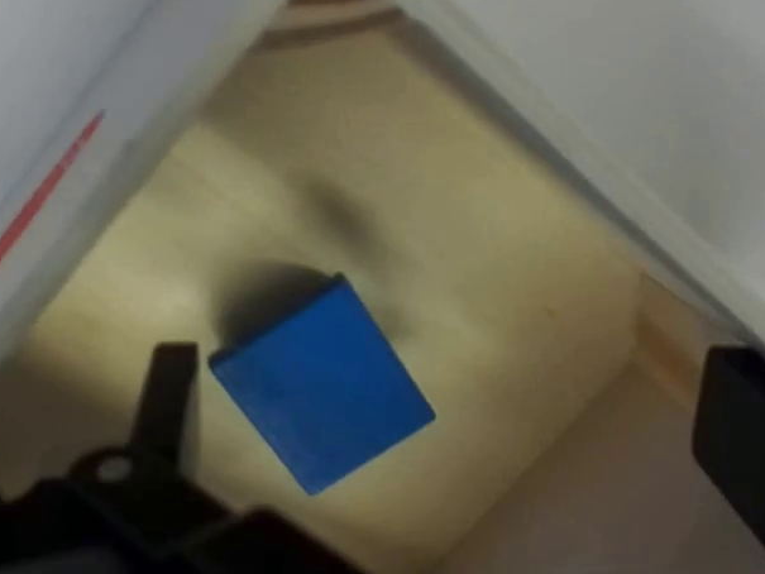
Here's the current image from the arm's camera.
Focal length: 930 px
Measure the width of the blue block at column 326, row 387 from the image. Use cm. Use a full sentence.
The blue block at column 326, row 387 is approximately 3.0 centimeters in width.

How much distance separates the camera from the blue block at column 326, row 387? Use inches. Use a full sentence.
From the lens, the blue block at column 326, row 387 is about 7.0 inches away.

